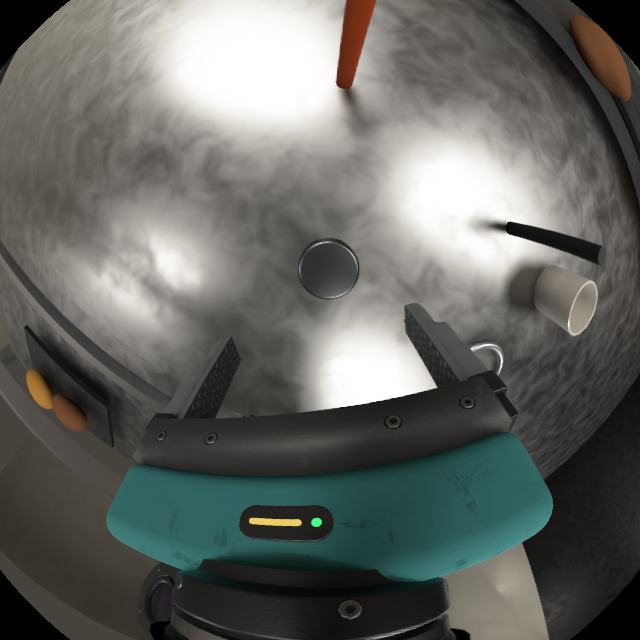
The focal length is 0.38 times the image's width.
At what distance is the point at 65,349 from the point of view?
0.444 m

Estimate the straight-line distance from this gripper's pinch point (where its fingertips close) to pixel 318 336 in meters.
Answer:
0.181

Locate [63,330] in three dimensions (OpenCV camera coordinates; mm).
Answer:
(-548, 22, 315)

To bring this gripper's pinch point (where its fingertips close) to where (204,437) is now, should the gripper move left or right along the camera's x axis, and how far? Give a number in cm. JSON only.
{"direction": "left", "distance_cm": 3.2}

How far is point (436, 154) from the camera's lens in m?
0.224

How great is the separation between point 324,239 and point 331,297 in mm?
61

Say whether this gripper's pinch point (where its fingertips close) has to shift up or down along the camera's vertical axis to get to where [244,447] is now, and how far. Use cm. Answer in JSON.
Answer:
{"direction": "down", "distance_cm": 2.4}

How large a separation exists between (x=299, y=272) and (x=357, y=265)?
5.9 cm

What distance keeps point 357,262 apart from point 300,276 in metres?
0.059

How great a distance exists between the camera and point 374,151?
22.8 cm

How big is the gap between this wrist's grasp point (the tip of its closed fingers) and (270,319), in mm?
182

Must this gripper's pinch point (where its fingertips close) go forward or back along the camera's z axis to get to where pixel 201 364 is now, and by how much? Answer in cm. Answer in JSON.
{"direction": "back", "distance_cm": 2.8}

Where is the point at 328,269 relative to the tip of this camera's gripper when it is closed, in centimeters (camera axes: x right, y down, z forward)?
(1.0, -6.0, 8.9)

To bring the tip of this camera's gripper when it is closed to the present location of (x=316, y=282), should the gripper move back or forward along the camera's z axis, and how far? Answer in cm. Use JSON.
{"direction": "forward", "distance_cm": 9.5}

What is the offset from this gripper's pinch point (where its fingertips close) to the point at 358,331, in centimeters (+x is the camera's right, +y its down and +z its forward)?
(5.4, 0.6, 17.7)

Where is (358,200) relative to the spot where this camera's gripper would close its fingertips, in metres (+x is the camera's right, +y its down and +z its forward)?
(0.046, -0.146, 0.103)

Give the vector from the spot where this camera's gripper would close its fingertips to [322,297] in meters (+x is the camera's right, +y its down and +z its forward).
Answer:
(0.004, -0.033, 0.103)

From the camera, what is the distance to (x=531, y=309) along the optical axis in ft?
1.018

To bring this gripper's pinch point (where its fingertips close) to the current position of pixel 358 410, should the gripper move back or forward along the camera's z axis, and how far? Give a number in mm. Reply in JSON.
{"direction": "back", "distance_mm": 91}

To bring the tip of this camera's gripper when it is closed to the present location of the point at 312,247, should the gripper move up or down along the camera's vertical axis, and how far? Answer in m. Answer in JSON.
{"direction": "up", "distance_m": 0.080}
